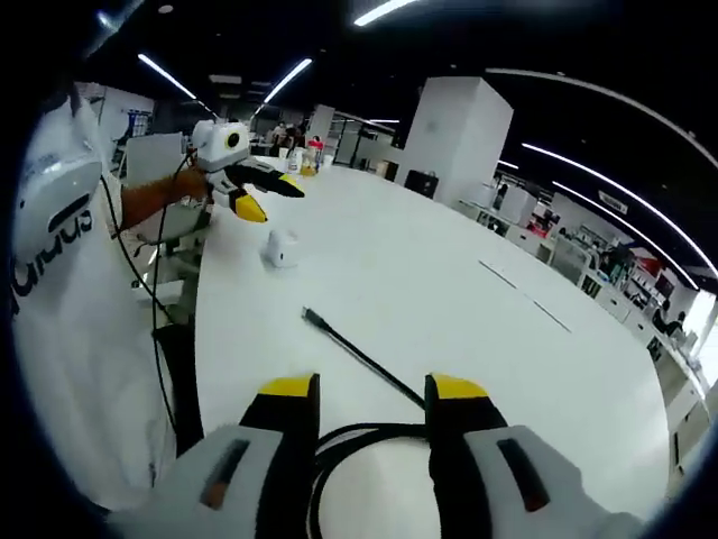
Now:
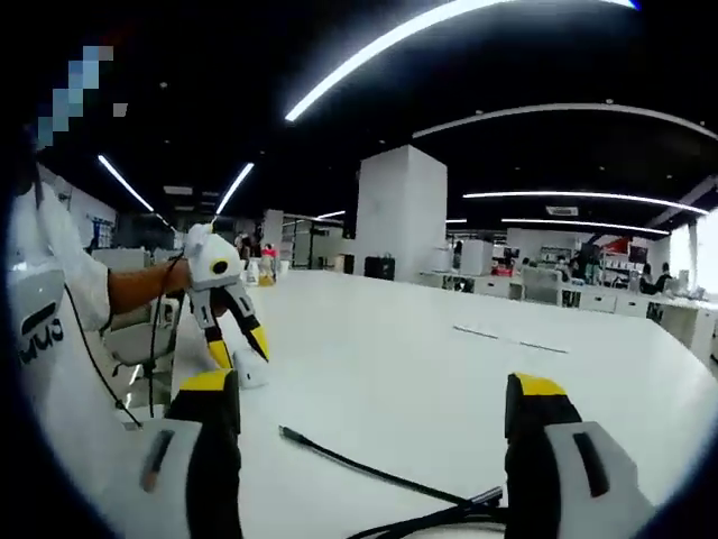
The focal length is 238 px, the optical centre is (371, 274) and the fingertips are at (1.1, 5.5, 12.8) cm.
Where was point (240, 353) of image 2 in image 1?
[277, 233]
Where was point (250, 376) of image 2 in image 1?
[283, 256]
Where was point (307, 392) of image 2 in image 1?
[334, 280]
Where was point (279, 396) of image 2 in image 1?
[306, 279]
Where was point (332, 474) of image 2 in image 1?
[343, 362]
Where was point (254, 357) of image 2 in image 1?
[289, 239]
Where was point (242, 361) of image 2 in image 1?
[278, 242]
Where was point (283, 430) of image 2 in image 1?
[306, 312]
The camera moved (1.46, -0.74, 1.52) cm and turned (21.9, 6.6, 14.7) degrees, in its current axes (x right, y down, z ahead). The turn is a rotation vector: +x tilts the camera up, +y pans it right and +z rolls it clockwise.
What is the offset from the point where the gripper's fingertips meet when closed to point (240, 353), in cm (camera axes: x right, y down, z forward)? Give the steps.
Same point in image 1: (277, 233)
Lens distortion: too large to triangulate
Depth ≈ 25.1 cm
Right of the camera ≈ -16.3 cm
Down from the camera ≈ 9.8 cm
Offset = (right, down, depth) − fingertips = (-16.3, 9.8, 25.1) − (1.1, 5.5, 12.8) = (-17.4, 4.3, 12.3) cm
Between the fingers? no
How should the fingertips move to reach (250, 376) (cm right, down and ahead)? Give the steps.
Same point in image 1: (283, 256)
Lens distortion: too large to triangulate
Depth ≈ 23.7 cm
Right of the camera ≈ -14.4 cm
Down from the camera ≈ 12.2 cm
Offset = (right, down, depth) − fingertips = (-14.4, 12.2, 23.7) − (1.1, 5.5, 12.8) = (-15.5, 6.7, 10.9) cm
Between the fingers? no
